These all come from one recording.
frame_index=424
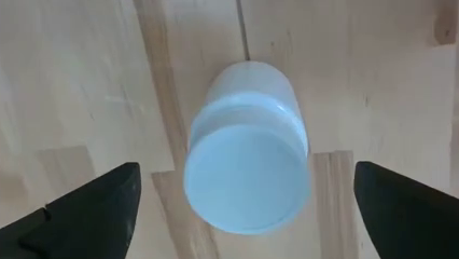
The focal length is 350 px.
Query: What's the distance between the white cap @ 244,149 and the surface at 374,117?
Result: Looks like 9 cm.
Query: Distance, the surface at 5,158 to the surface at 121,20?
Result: ~10 cm
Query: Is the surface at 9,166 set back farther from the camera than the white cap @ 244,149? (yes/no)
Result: yes
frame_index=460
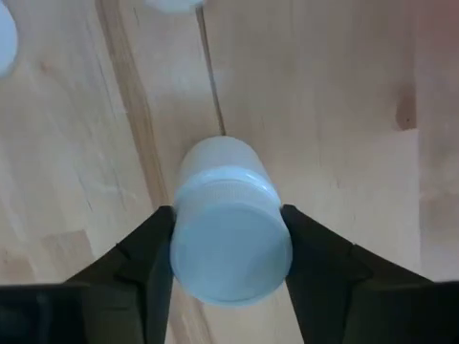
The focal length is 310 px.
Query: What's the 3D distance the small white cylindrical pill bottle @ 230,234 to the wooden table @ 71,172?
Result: Close to 11 cm.
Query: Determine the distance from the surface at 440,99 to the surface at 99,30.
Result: They're about 16 cm apart.
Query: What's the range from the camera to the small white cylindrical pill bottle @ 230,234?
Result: Its depth is about 9 cm.
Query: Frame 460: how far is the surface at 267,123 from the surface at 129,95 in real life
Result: Around 7 cm.
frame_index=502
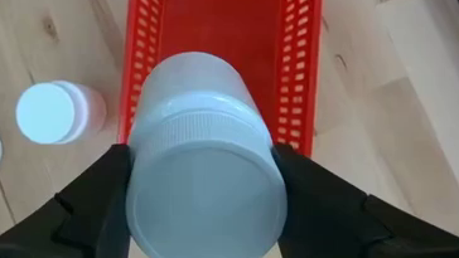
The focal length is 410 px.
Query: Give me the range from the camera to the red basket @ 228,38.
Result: Roughly 30 cm from the viewpoint.
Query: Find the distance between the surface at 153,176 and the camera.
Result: Estimated at 9 cm.
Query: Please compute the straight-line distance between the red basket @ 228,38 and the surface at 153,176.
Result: My estimate is 22 cm.
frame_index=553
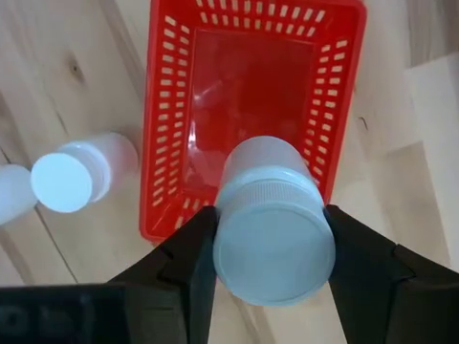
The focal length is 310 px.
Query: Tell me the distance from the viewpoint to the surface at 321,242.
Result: That's 9 cm.
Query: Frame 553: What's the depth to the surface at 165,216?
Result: Maybe 21 cm.
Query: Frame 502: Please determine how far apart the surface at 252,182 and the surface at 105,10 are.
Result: Estimated: 24 cm.
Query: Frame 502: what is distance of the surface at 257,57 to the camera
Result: Close to 30 cm.
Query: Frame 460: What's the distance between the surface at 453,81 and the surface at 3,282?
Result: Approximately 27 cm.
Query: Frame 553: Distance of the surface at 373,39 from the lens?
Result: The surface at 373,39 sits about 21 cm away.
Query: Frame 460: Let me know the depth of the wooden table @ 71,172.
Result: About 16 cm.
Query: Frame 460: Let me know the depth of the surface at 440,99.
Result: Estimated at 14 cm.
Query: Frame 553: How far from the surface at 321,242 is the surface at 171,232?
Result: I get 13 cm.
